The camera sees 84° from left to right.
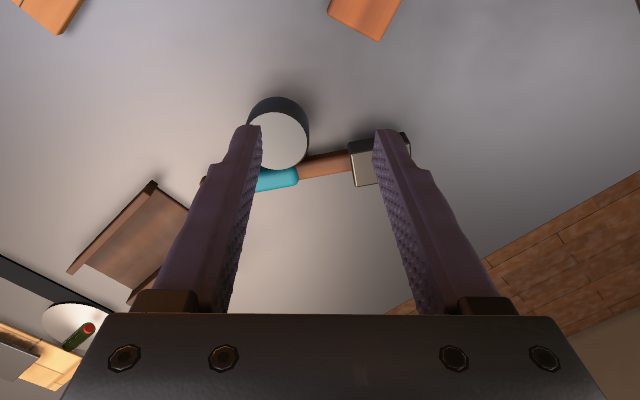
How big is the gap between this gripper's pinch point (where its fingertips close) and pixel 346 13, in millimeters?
290

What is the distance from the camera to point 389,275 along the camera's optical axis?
0.657 m

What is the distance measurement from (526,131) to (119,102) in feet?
1.819

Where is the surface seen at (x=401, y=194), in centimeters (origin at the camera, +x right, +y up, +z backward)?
(2.7, 0.2, -11.8)

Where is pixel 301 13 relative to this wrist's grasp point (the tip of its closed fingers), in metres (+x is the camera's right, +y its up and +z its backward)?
(-0.020, 0.189, -0.244)

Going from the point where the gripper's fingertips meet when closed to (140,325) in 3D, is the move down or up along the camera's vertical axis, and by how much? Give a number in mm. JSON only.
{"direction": "down", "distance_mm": 48}

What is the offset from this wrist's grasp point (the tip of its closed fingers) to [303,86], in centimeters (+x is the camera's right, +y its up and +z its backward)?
(-2.0, 12.0, -29.1)

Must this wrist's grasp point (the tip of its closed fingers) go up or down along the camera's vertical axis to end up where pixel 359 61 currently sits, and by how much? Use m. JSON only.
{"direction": "up", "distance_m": 0.146}

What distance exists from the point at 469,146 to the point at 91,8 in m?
0.506

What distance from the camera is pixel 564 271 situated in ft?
5.768

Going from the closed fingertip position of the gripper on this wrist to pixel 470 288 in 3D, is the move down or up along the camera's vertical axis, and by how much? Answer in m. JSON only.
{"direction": "down", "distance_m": 0.047}

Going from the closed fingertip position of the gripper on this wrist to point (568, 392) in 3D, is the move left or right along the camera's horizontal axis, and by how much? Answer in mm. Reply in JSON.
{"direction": "right", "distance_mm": 39}

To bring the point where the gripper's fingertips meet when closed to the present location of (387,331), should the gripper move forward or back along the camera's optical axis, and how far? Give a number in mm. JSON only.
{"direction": "back", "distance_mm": 105}

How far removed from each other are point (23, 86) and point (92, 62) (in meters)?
0.100

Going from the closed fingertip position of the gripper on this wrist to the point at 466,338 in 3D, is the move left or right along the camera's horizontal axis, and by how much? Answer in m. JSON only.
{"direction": "right", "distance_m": 0.026}

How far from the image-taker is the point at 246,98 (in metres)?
0.464

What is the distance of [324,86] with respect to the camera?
1.504 ft

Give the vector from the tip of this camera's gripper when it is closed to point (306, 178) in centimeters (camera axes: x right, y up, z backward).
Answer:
(-1.8, 0.4, -34.2)

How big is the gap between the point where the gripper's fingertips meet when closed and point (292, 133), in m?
0.278

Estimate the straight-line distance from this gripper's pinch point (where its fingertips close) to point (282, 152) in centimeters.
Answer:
29.1
